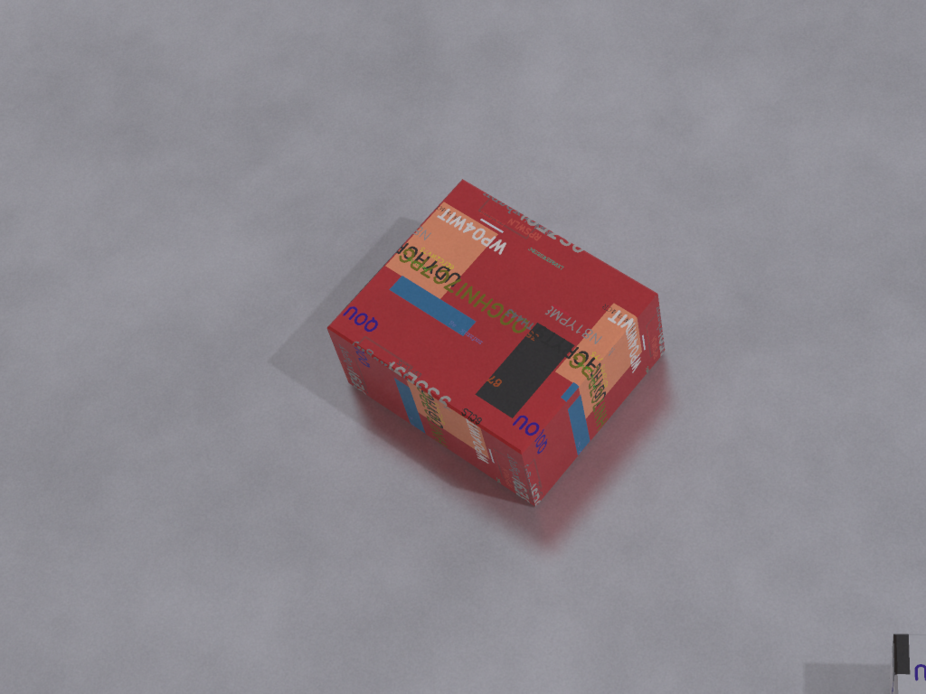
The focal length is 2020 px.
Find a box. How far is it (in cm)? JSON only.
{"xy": [499, 340], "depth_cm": 64.0}
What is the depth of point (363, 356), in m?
0.650
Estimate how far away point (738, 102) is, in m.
0.720
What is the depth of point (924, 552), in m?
0.623
